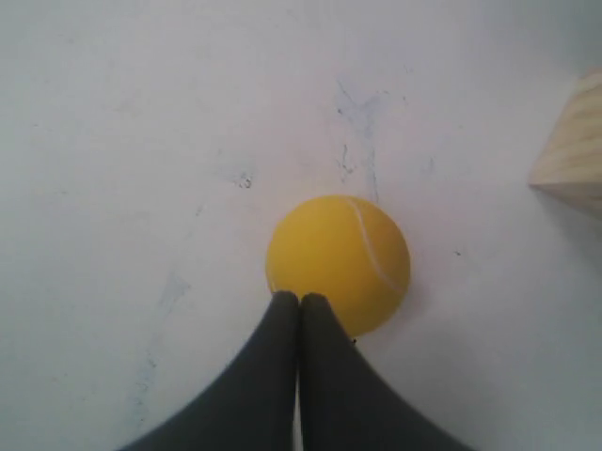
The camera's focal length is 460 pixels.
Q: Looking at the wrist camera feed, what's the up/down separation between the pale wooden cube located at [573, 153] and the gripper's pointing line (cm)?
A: Up 2.4 cm
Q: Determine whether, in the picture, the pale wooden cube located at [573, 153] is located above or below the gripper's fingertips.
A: Above
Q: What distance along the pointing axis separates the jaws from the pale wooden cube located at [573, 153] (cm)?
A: 9.1 cm
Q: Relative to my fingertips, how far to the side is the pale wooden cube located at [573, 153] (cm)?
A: Right 11.7 cm
